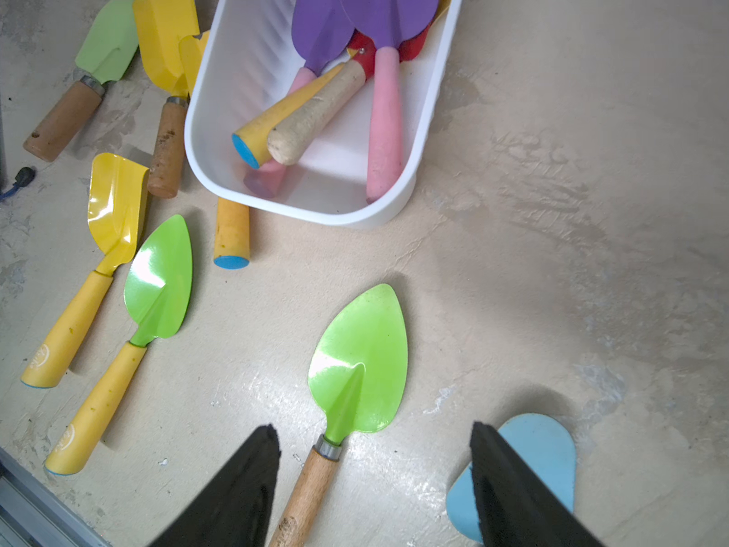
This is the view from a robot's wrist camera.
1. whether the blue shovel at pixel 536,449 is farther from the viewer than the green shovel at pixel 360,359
no
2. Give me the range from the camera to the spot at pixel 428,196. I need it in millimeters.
around 237 millimeters
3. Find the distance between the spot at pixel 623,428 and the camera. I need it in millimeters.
around 192 millimeters
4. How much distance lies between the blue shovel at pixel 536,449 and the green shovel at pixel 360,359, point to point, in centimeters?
around 12.4 centimeters
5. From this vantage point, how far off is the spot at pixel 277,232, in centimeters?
around 26.7 centimeters
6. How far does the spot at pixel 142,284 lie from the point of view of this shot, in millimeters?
around 284 millimeters
